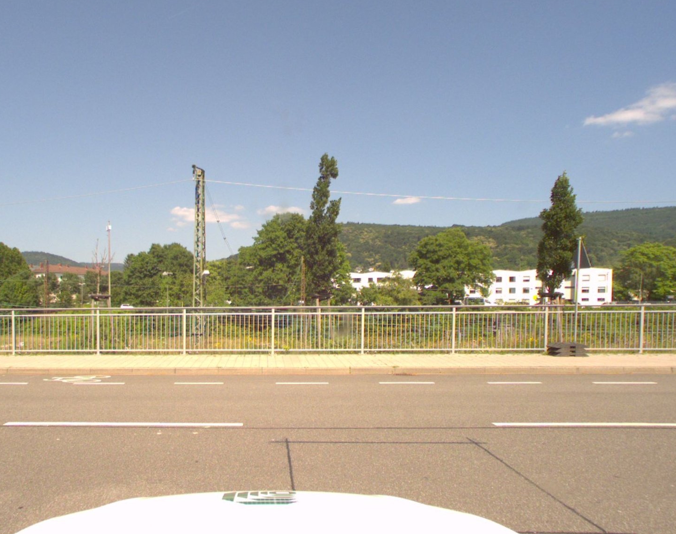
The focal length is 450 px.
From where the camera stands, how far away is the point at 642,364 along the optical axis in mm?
11318

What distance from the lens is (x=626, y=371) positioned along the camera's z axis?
10731mm

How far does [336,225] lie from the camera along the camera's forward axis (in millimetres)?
14271

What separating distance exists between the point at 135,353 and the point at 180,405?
20.2ft

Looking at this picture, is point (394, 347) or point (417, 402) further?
point (394, 347)

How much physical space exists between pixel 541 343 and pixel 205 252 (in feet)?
62.9

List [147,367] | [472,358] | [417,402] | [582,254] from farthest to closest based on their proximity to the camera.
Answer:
[582,254], [472,358], [147,367], [417,402]

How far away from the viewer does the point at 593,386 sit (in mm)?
8548

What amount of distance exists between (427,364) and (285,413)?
5.56 meters

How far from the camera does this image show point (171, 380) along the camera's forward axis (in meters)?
8.07

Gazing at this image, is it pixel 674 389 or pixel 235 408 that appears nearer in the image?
pixel 235 408

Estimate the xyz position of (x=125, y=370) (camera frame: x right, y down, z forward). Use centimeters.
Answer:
(-482, 228, 938)

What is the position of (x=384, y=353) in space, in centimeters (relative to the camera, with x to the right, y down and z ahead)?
(109, 224, 1199)

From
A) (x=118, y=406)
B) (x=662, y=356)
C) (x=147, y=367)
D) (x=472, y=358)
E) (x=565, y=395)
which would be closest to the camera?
(x=118, y=406)

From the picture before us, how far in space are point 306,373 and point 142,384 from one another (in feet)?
11.2

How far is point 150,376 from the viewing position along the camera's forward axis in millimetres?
8397

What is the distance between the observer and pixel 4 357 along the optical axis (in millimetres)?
9986

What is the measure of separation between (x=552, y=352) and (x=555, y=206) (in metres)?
4.87

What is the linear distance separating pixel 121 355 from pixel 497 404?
8.76 m

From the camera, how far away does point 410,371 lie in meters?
10.2

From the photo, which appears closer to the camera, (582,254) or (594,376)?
(594,376)

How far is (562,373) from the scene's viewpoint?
10132 millimetres

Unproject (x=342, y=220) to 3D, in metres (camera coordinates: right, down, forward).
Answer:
(-0.01, -1.38, 14.60)
